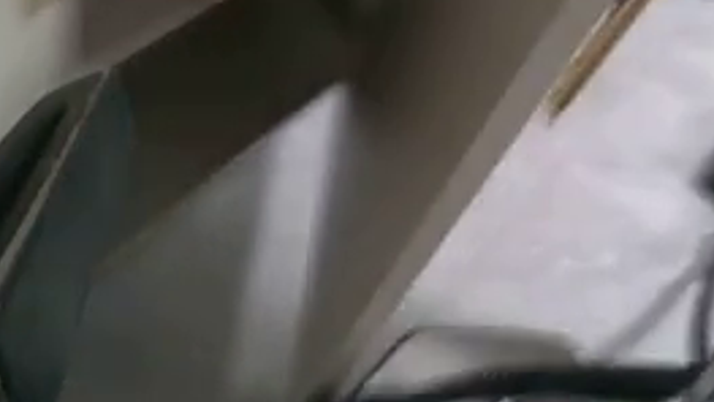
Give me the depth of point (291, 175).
1012mm

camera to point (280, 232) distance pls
1025mm

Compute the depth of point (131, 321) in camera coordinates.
944mm

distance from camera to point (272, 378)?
952mm

